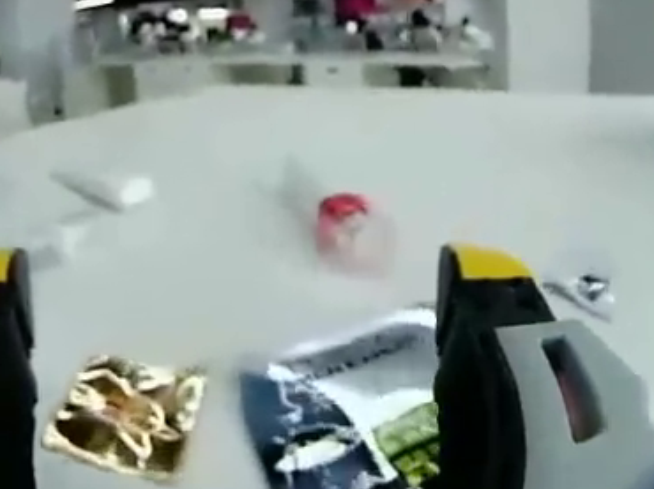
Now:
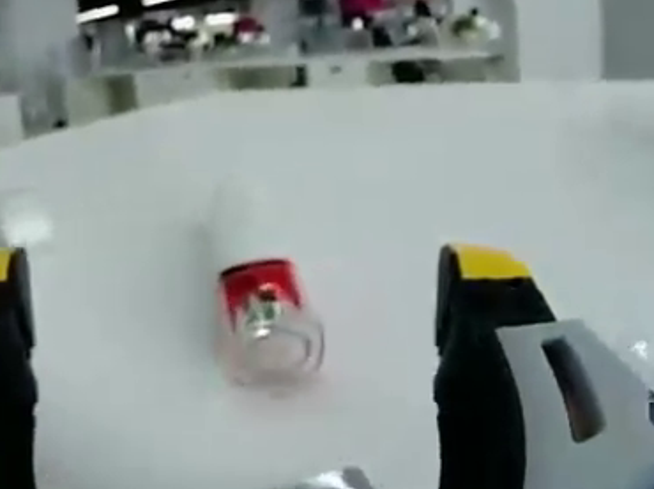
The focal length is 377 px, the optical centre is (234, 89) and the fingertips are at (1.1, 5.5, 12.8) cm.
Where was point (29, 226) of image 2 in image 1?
[132, 191]
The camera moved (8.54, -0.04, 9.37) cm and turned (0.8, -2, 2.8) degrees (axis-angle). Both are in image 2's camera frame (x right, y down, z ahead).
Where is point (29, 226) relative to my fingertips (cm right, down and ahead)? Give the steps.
Same point in image 1: (132, 191)
Lens distortion: too large to triangulate
Depth ≈ 25.3 cm
Right of the camera ≈ -16.4 cm
Down from the camera ≈ 10.9 cm
From the fingertips = (right, down, depth) - fingertips = (-16.4, 10.9, 25.3) - (1.1, 5.5, 12.8) = (-17.5, 5.4, 12.5) cm
Is that point where the fingertips would close? no
